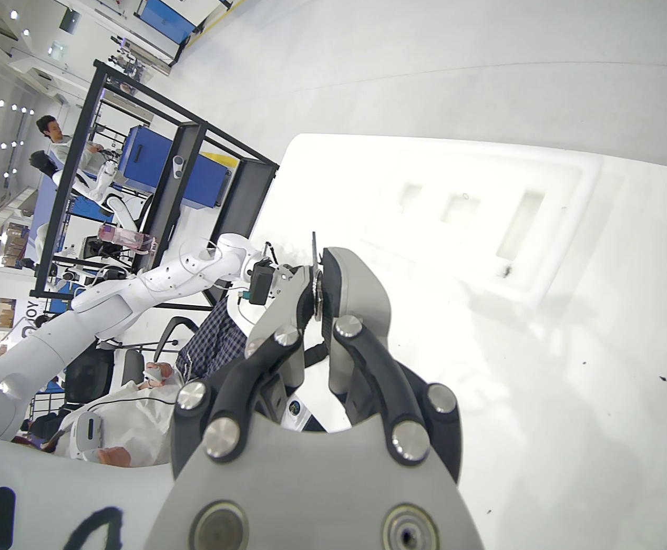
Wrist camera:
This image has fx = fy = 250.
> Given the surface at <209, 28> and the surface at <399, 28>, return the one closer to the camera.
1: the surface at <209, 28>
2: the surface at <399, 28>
2
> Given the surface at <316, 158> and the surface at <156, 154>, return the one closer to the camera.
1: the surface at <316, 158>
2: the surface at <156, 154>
1
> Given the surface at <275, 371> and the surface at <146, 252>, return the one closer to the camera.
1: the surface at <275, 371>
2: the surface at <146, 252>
1
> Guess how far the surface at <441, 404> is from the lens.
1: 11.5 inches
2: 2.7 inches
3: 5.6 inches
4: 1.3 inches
2
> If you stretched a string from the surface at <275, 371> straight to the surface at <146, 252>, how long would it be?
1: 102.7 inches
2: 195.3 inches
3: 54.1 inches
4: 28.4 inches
3
